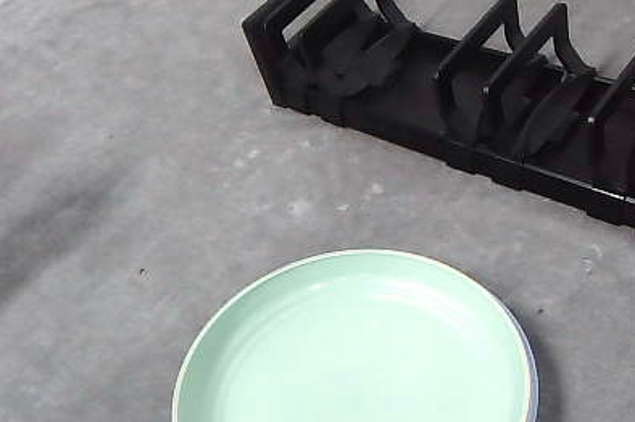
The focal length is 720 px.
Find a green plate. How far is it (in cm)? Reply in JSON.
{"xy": [355, 387], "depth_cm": 44.5}
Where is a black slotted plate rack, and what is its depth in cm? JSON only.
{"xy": [547, 95], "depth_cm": 54.9}
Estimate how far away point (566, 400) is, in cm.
42.2
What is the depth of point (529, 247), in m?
0.49
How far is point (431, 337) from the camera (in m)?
0.45
